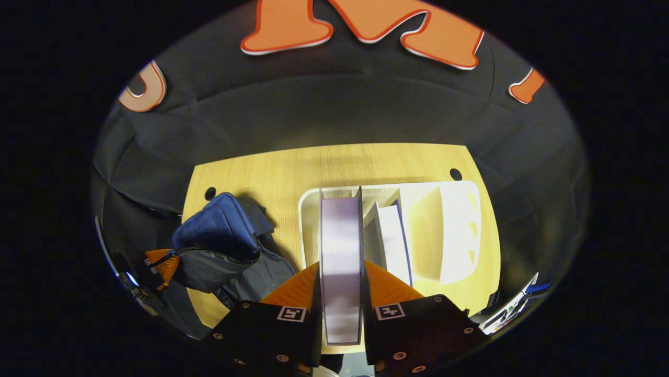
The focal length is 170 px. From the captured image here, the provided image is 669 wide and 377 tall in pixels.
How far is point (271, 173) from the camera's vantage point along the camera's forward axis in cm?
47.8

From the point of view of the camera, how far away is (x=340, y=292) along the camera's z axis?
103 millimetres

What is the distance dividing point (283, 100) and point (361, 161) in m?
0.31

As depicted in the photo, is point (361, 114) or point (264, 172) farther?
point (264, 172)

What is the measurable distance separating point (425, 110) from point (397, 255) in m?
0.34

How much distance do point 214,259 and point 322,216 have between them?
0.24 metres

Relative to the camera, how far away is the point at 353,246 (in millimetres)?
124

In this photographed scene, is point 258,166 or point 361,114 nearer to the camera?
point 361,114

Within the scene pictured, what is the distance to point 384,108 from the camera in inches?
11.76

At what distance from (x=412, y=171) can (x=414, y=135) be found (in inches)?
4.99

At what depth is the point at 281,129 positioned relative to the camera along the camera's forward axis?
1.181ft

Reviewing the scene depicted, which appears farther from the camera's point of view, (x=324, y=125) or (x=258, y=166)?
(x=258, y=166)

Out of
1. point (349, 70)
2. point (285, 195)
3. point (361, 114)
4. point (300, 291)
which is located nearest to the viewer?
point (300, 291)

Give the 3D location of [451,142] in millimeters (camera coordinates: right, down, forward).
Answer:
(429, -208, 484)

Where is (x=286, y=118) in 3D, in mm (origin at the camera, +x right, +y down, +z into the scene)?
(-105, -180, 316)

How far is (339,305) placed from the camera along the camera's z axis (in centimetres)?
9.8

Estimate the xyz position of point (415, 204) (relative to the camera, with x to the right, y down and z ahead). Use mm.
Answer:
(187, 32, 358)

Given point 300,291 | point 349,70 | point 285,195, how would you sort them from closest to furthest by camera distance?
point 300,291
point 349,70
point 285,195

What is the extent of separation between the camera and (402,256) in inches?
6.85

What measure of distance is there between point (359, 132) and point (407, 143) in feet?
0.72

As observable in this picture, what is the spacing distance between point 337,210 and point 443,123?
0.43 meters

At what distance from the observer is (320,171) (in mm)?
481

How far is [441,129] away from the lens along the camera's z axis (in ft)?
1.27
